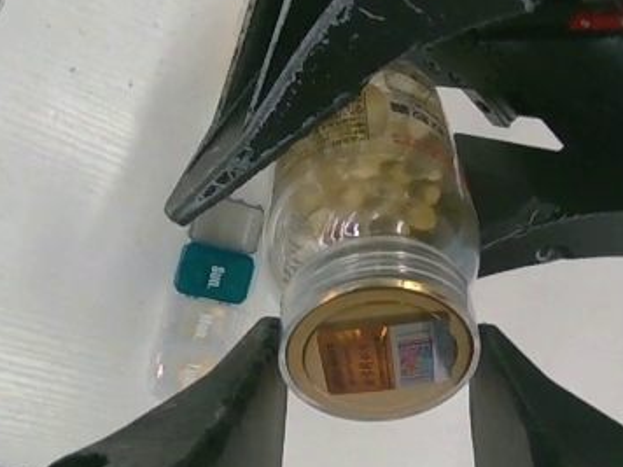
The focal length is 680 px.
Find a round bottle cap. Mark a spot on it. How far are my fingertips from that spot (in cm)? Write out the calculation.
Where the fingertips would meet: pixel (382, 337), depth ~ 14.9 cm
Round bottle cap: pixel (384, 348), depth ~ 12.9 cm
Forward = object depth - fingertip depth = 12.9 - 14.9 = -2.0 cm
Right of the fingertips ~ 0.0 cm
Down from the fingertips ~ 0.0 cm
Total distance = sqrt(forward**2 + right**2 + down**2) = sqrt((-2.0)**2 + 0.0**2 + 0.0**2) = 2.0 cm
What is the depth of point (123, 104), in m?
0.365
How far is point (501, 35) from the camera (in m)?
0.153
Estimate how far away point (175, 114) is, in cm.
37.7
